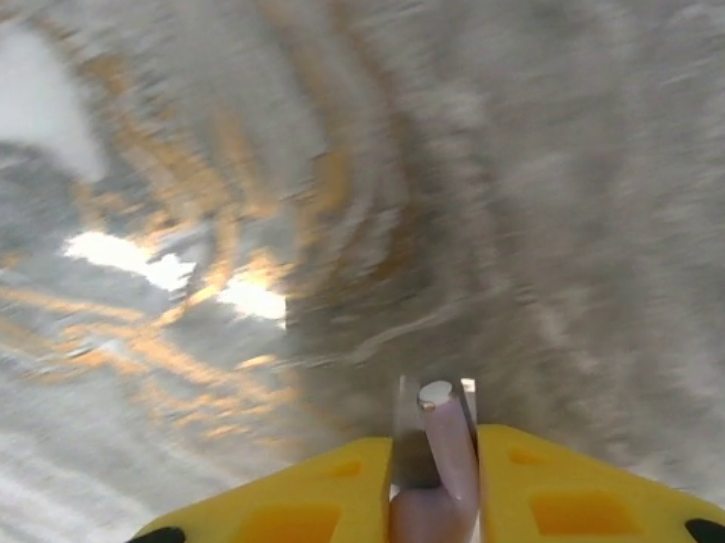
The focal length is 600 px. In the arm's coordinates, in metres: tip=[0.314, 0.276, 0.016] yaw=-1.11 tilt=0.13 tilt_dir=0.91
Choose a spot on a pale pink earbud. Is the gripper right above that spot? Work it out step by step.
Pale pink earbud: pixel (428, 525)
Spot straight below the gripper: (433, 459)
Gap right in the picture ≈ 0.000 m
Gap up in the picture ≈ -0.008 m
Picture right, in the arm's axes = (cos(yaw), sin(yaw)) = (cos(-1.11), sin(-1.11)) = (0.445, -0.896)
Picture up, in the arm's axes = (-sin(yaw), cos(yaw)) = (0.896, 0.445)
Move = gap right × picture right + gap up × picture up = 0.000 × (0.445, -0.896) + (-0.008) × (0.896, 0.445) = (-0.007, -0.004) m
New position = tip + move = (0.314, 0.276) + (-0.007, -0.004) = (0.307, 0.272) m
Distance to move = √((-0.007)² + (-0.004)²) = 0.008 m
Lined up (within 0.02 m)? 0.008 < 0.02, so yes
